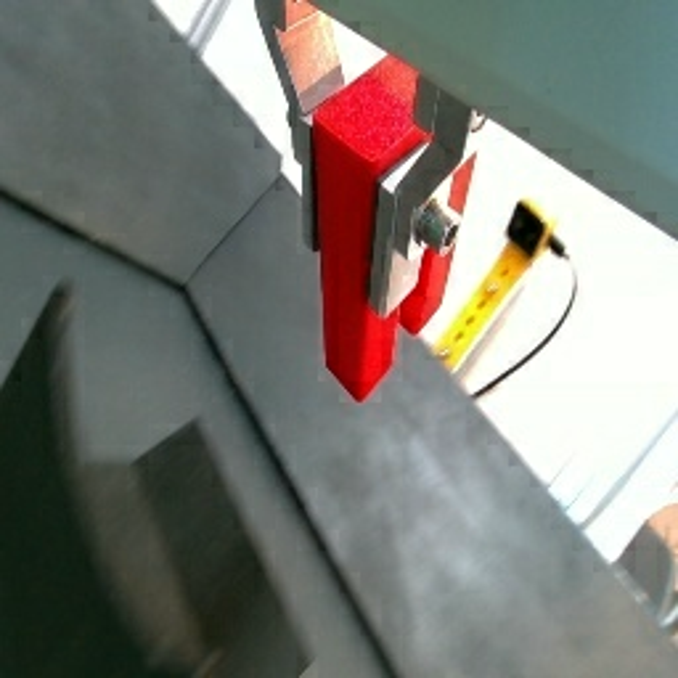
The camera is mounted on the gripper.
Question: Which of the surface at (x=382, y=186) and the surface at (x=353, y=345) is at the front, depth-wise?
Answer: surface at (x=382, y=186)

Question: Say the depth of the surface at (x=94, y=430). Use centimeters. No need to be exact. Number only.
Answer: 23

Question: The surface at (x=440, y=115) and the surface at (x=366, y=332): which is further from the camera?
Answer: surface at (x=366, y=332)

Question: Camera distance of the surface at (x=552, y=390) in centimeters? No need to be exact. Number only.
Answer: 48

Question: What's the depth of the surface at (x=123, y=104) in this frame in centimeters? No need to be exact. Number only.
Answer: 39

